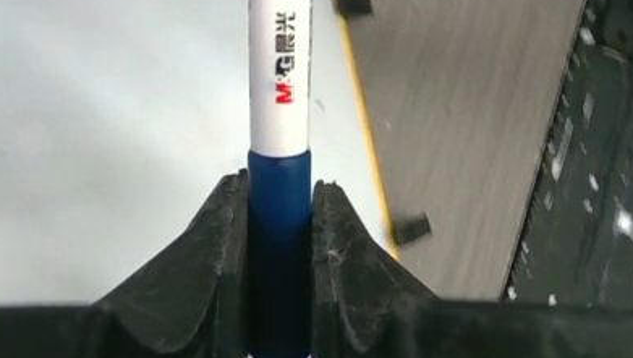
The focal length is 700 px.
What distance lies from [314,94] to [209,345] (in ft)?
1.016

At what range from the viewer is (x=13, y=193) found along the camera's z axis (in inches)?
8.30

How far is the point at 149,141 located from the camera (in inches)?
10.38

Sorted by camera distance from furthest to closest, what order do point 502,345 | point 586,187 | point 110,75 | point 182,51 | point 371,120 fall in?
point 586,187
point 371,120
point 182,51
point 110,75
point 502,345

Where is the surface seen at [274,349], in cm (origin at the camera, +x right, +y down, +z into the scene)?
(-0.8, 2.9, 12.5)

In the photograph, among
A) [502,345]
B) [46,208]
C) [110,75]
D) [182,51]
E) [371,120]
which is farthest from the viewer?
[371,120]

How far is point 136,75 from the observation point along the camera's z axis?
0.263m

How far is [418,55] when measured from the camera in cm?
46.2

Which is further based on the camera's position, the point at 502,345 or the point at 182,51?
the point at 182,51

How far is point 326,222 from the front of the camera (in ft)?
0.373

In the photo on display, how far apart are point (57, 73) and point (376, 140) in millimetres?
256

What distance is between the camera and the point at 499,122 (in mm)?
472

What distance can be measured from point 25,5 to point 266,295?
0.153 metres

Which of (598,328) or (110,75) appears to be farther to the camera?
(110,75)

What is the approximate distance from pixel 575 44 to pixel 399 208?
17.3 cm

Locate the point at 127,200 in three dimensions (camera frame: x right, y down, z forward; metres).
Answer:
(-0.068, 0.007, 0.249)

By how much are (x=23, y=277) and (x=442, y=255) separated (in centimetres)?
30.3

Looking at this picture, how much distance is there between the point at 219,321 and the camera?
8.4 centimetres

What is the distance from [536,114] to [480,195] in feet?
0.228

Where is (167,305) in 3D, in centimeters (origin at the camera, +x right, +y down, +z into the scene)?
(-1.7, 1.4, 8.1)

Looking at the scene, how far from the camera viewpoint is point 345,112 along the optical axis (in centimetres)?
40.2

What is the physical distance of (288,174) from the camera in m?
0.116
